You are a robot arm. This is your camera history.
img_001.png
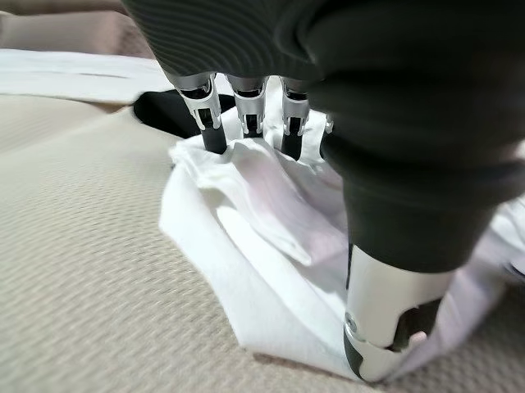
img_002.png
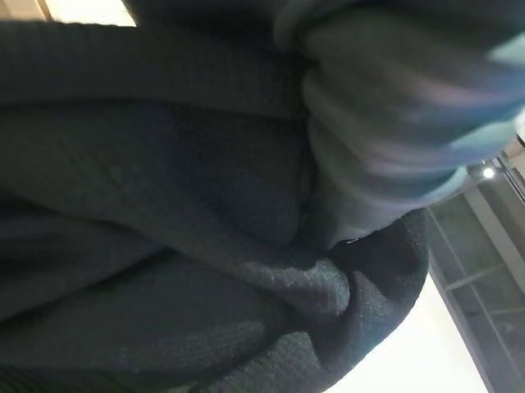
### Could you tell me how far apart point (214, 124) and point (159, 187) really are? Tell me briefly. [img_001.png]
0.051 meters or so.

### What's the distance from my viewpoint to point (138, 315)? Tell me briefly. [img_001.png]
Point (138, 315) sits about 0.093 meters away.

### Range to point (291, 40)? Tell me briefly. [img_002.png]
0.067 meters.

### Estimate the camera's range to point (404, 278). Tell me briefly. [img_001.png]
I'd say 0.062 meters.

